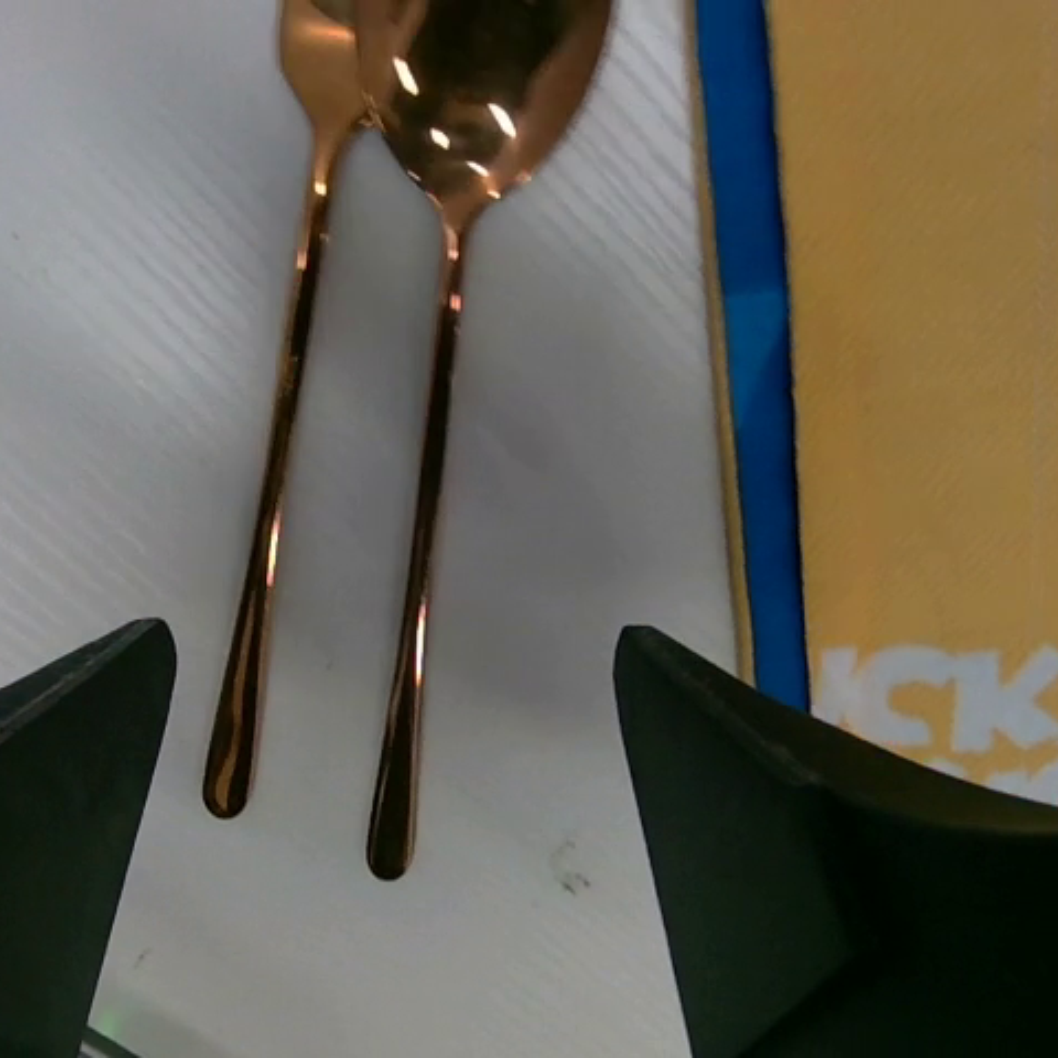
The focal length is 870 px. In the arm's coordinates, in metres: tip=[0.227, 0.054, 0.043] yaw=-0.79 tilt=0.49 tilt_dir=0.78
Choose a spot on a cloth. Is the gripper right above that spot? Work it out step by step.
Cloth: pixel (964, 333)
Where the gripper would land: (399, 564)
Gap right in the image ≈ 0.102 m
Gap up in the image ≈ 0.050 m
Image right, in the arm's axes = (cos(yaw), sin(yaw)) = (cos(-0.79), sin(-0.79)) = (0.704, -0.710)
Image up, in the arm's axes = (-sin(yaw), cos(yaw)) = (0.710, 0.704)
Move = gap right * image right + gap up * image up = 0.102 * (0.704, -0.710) + 0.050 * (0.710, 0.704) = (0.107, -0.037) m
Goal = tip + move = (0.227, 0.054) + (0.107, -0.037) = (0.334, 0.017) m
Length of the move = sqrt(0.107^2 + (-0.037)^2) = 0.113 m
Lined up (within 0.02 m)? 0.113 >= 0.02, so no
